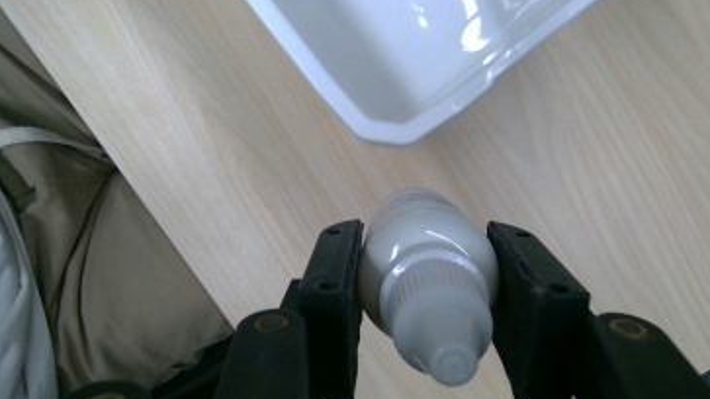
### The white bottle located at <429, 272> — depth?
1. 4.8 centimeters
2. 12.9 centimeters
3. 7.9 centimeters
3.

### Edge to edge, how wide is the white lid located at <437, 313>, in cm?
1.9 centimeters

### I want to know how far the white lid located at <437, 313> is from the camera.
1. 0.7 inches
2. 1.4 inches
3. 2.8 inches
3.

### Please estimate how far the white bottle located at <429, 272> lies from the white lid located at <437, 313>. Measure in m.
0.009 meters

